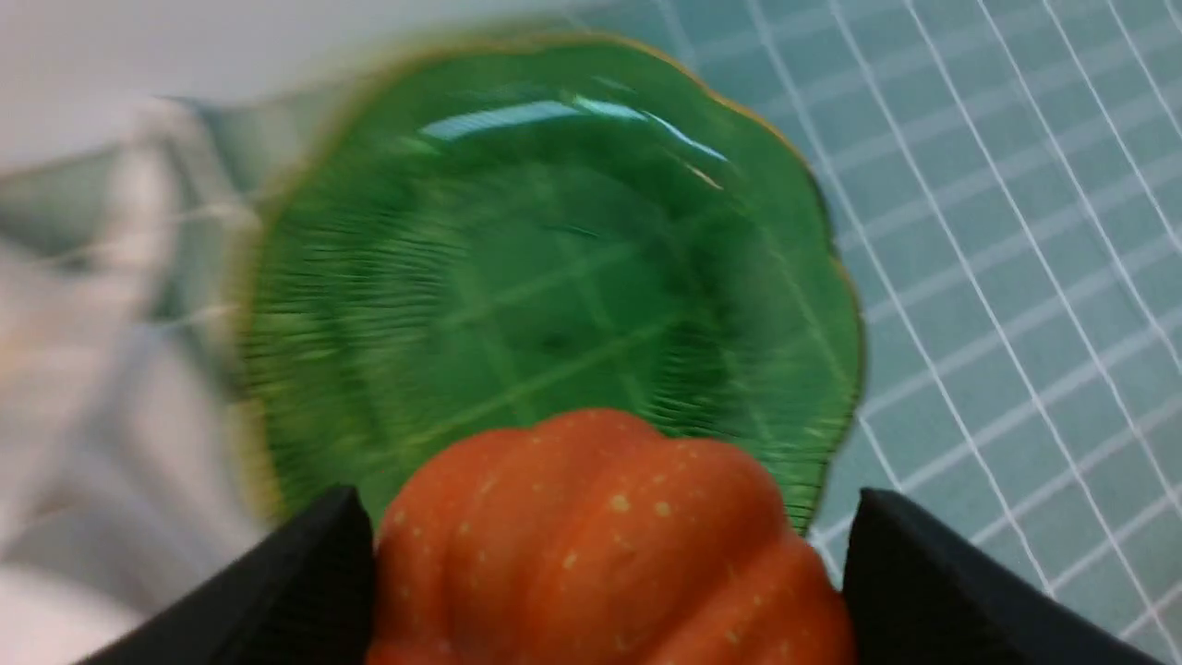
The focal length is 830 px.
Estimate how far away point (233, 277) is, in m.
0.313
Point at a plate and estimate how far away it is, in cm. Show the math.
Pixel: (543, 247)
Endpoints: (247, 270), (850, 287)
Size in the image = sqrt((850 - 247)^2 + (287 - 270)^2) = 603 px
Physical size ≈ 24.7 cm
Distance from the camera = focal length * physical size / size in the image = 830 * 24.7 / 603 = 34.0 cm
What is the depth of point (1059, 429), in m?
0.417
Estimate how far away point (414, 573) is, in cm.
11.0
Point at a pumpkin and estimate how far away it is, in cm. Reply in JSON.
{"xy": [588, 541], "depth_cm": 9.9}
